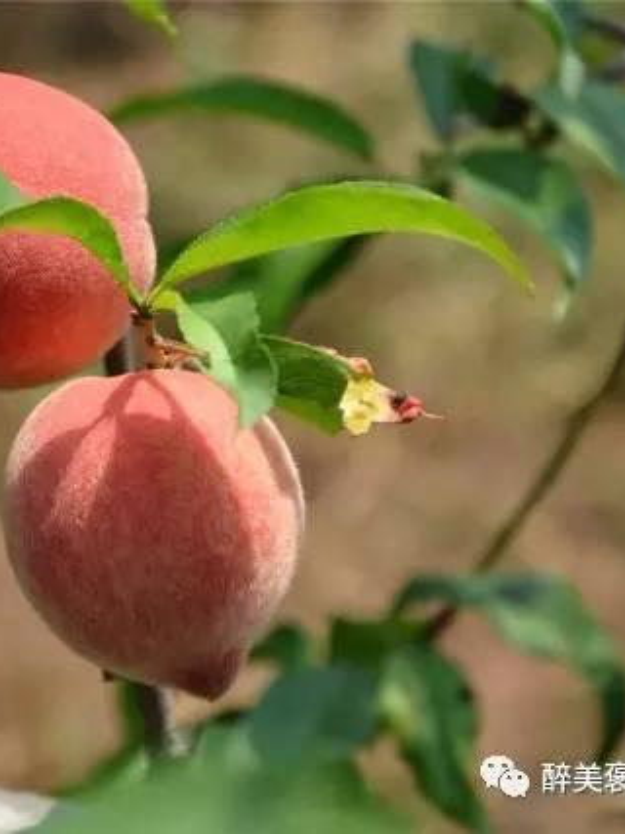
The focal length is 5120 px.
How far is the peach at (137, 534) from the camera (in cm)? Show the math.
Edge pixels: (157, 370), (159, 686)
True size ≈ 6.0 cm
Size in pixels = √((159 - 157)² + (686 - 370)²) = 316 px
Distance from the camera = focal length × true size / size in pixels = 5120 × 6.0 / 316 = 97.2 cm
